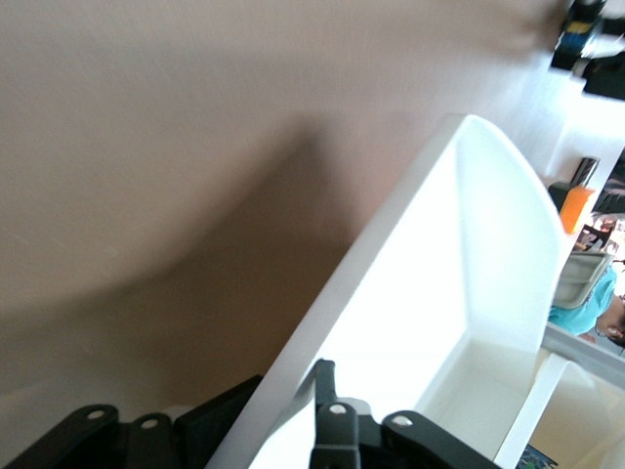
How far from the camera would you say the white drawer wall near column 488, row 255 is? about 27.4 centimeters
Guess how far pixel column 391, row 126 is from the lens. about 27.0 centimeters
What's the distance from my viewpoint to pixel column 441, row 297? about 28.9 centimeters
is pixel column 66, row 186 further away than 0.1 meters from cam yes
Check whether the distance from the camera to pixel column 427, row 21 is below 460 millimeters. yes
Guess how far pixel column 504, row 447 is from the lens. about 32.4 centimeters
